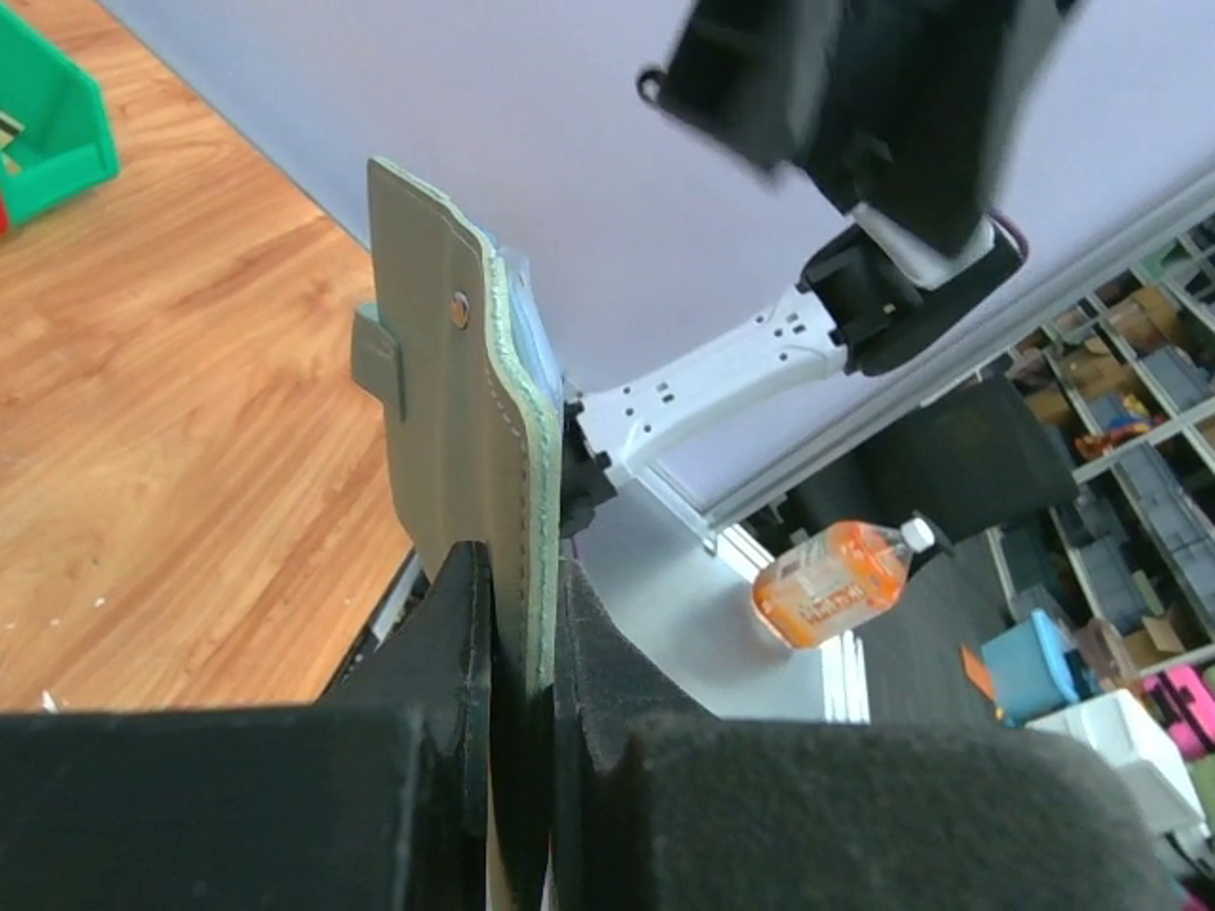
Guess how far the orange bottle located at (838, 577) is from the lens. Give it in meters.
0.877 m
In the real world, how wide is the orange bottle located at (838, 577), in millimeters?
105 mm
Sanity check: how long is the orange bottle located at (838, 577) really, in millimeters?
204 mm
